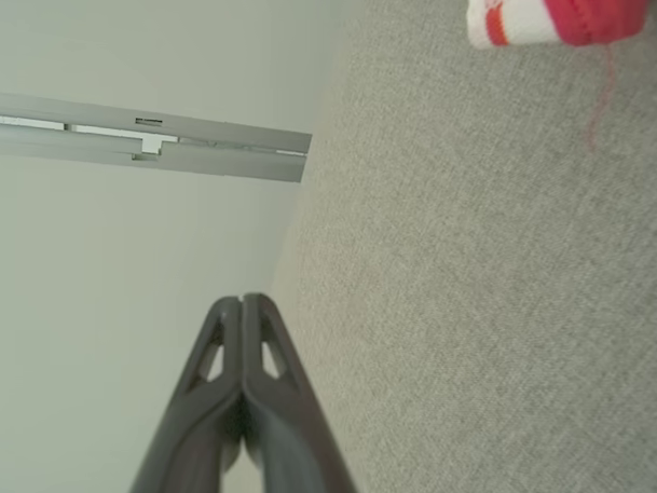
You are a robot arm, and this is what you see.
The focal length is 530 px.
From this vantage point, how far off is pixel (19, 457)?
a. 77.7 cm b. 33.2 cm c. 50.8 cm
a
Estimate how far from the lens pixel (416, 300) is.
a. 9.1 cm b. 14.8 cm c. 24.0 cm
c
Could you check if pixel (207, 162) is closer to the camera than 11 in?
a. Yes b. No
b
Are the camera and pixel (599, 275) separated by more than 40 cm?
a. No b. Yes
a
